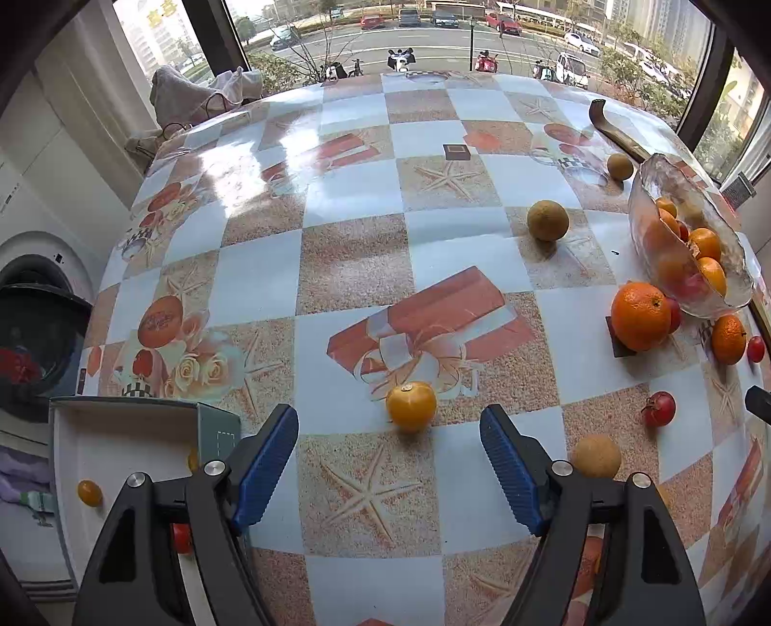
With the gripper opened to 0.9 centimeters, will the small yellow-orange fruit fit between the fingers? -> no
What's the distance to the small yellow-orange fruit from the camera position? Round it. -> ~12 centimeters
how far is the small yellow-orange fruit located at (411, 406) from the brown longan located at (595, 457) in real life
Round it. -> ~9 centimeters
